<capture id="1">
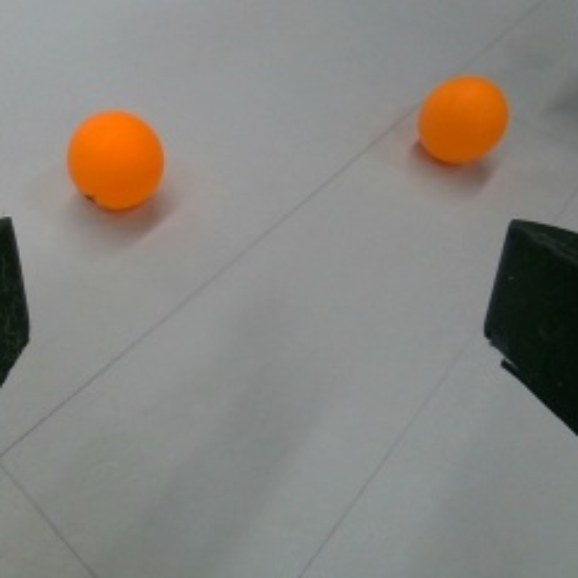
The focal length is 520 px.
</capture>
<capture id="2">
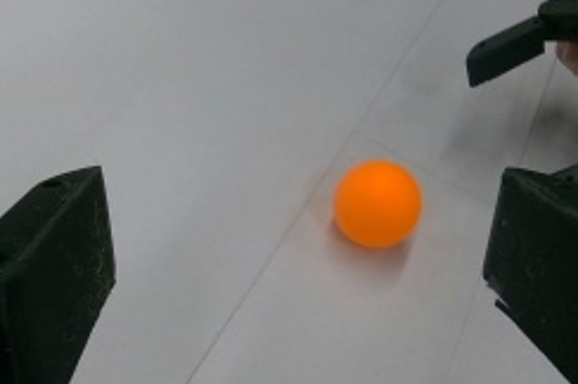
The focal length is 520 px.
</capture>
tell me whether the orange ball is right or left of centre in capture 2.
Right
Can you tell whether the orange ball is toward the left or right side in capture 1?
Left
